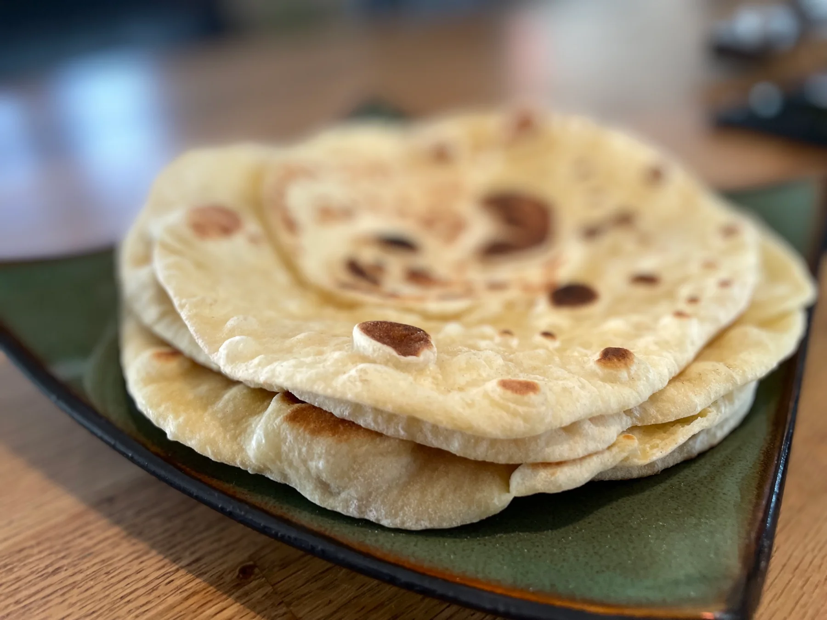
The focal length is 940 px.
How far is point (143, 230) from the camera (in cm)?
31.0
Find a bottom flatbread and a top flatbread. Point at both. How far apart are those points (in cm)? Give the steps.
Bottom flatbread: pixel (349, 446), depth ≈ 23.8 cm
Top flatbread: pixel (489, 342), depth ≈ 27.6 cm
Offset in the image plane ≈ 4.6 cm
Depth offset = 27.6 − 23.8 = 3.8 cm
Total distance = √(offset in the image plane² + depth offset²) = √(4.6² + 3.8²) = 6.0 cm
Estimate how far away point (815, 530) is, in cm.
26.3
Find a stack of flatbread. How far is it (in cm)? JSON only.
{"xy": [451, 314], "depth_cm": 30.5}
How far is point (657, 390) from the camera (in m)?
0.251
